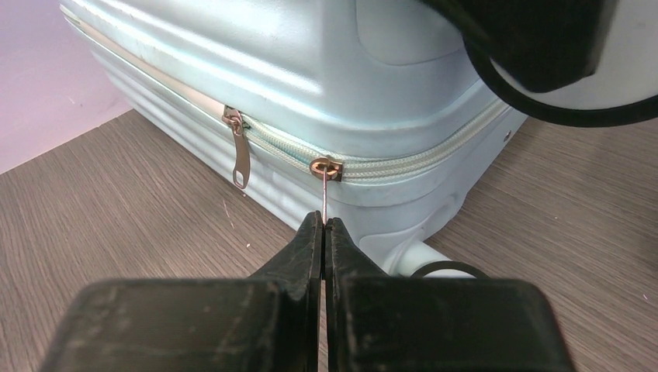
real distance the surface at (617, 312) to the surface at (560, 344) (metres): 0.242
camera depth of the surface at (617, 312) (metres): 0.206
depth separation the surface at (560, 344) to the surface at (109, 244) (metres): 0.253
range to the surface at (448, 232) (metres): 0.258
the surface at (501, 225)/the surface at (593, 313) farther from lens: surface at (501, 225)
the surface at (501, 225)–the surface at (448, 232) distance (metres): 0.041
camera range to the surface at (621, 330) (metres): 0.199
